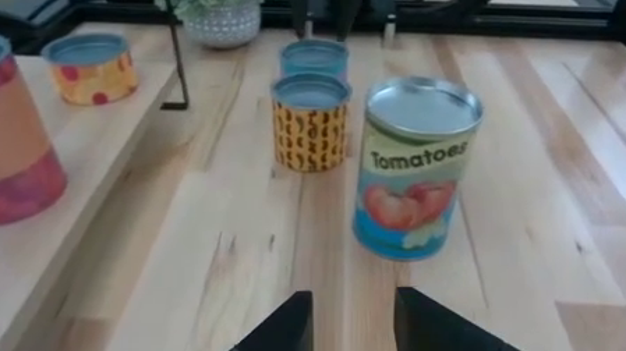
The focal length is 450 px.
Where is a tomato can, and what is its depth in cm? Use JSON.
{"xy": [414, 170], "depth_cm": 25.4}
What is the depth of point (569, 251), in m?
0.310
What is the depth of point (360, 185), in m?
0.289
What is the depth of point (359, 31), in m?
0.594
